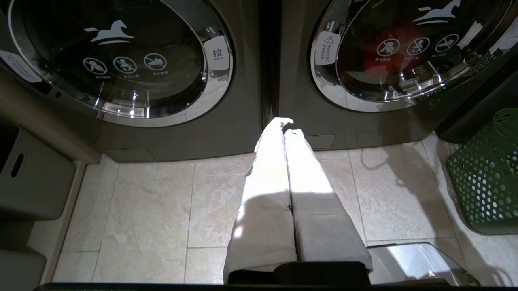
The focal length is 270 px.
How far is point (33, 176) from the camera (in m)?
0.909
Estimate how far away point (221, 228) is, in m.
1.041
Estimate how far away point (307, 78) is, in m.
0.753
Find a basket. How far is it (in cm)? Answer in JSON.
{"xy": [485, 190], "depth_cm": 88.7}
